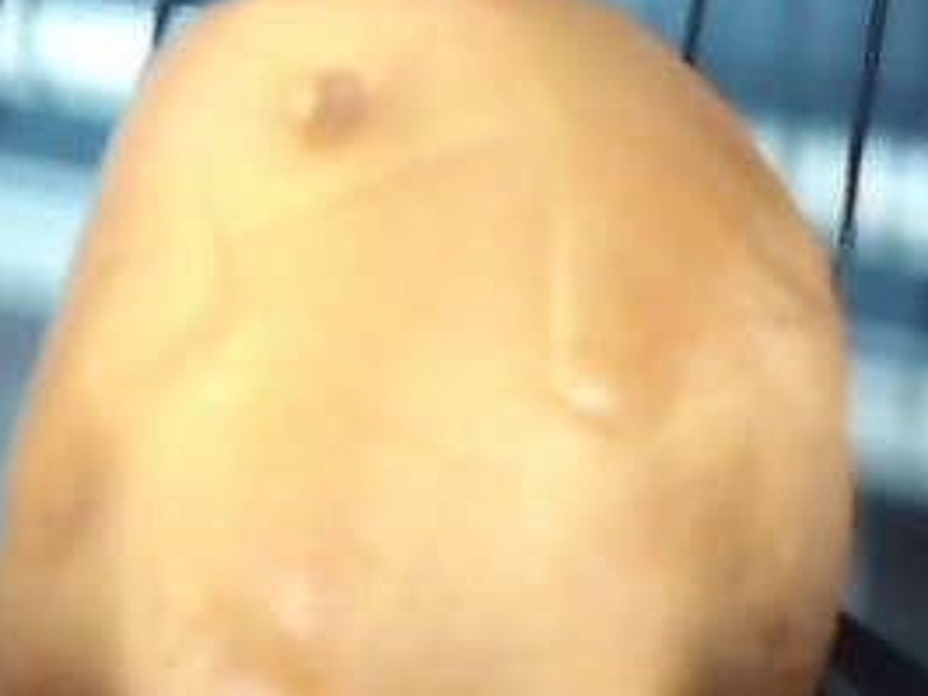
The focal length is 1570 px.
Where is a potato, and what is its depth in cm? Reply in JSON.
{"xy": [407, 592], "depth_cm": 8.1}
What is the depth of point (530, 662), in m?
0.08
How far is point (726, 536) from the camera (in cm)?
8.9
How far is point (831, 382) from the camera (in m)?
0.10
